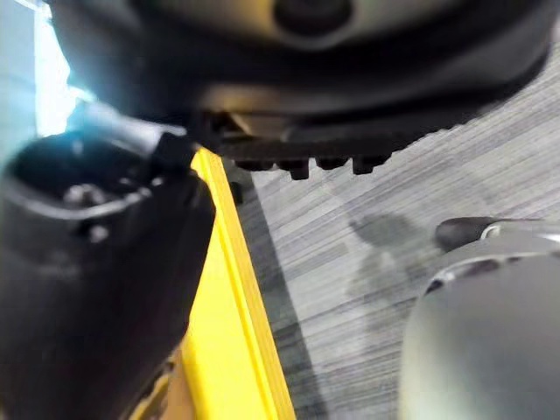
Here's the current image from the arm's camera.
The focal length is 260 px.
### distance from camera to the spot at (332, 360)? Tell me briefly.
The estimated depth of the spot at (332, 360) from the camera is 61.5 cm.

### Along the viewing direction, how far away is the spot at (352, 333)? Tell me briefly.
From where the picture was taken, the spot at (352, 333) is about 59.8 cm away.

### What distance separates the spot at (511, 149) from the camera? Tell me briefly.
The depth of the spot at (511, 149) is 47.9 cm.

